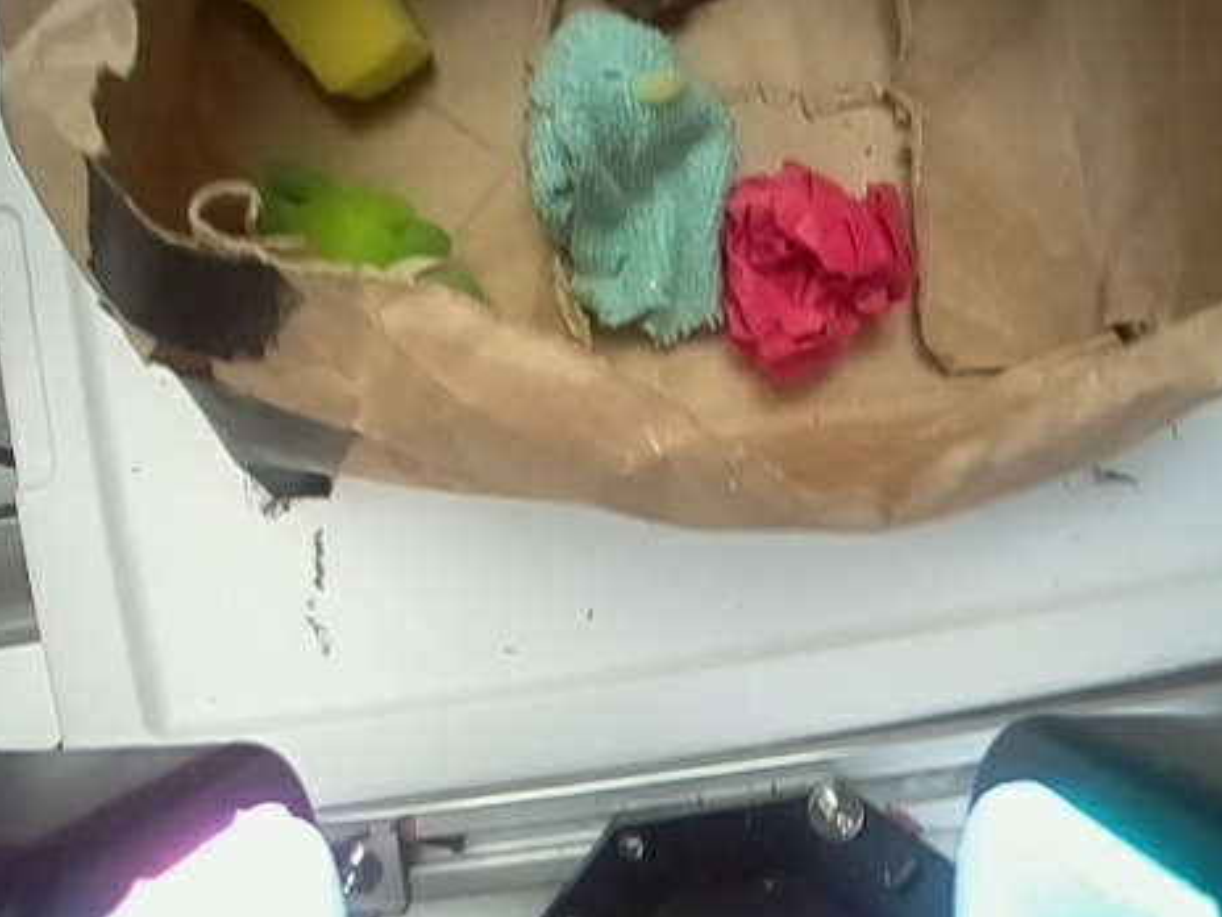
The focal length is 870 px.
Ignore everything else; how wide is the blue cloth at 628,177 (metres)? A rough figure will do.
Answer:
Close to 0.05 metres.
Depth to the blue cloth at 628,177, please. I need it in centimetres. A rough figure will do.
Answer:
About 22 centimetres from the camera.
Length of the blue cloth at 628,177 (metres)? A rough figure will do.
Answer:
0.08 metres.
